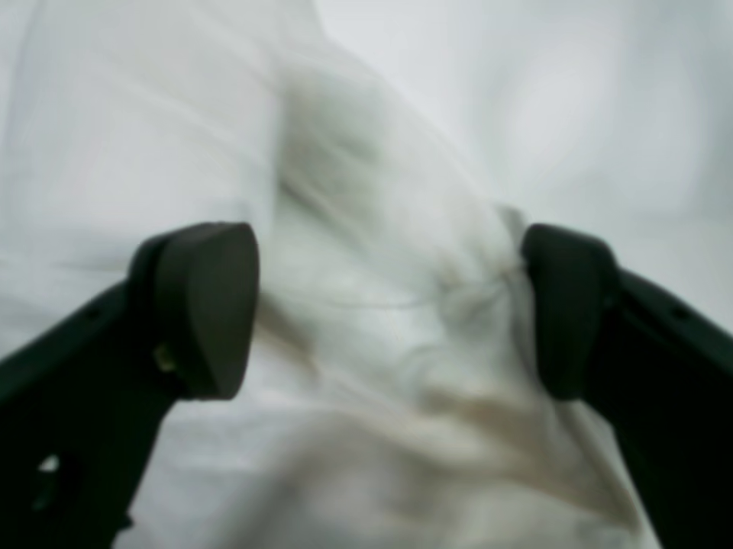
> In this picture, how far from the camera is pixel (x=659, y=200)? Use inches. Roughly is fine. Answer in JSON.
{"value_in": 4}
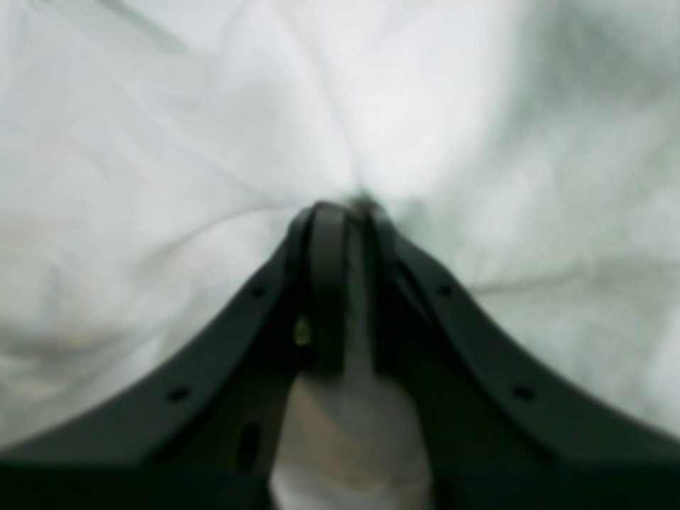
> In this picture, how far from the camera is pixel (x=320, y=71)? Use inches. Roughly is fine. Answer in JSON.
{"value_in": 4}
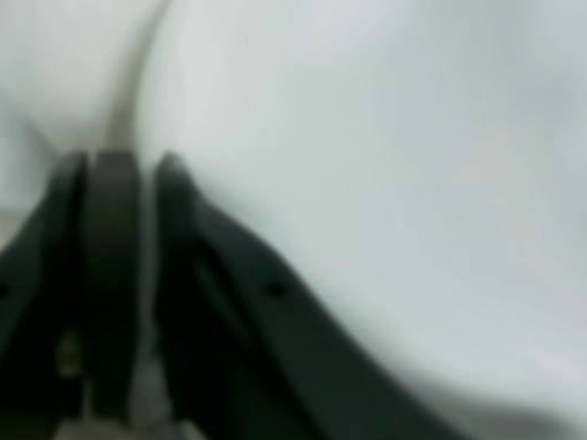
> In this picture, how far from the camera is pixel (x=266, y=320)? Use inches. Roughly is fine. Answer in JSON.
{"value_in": 3}
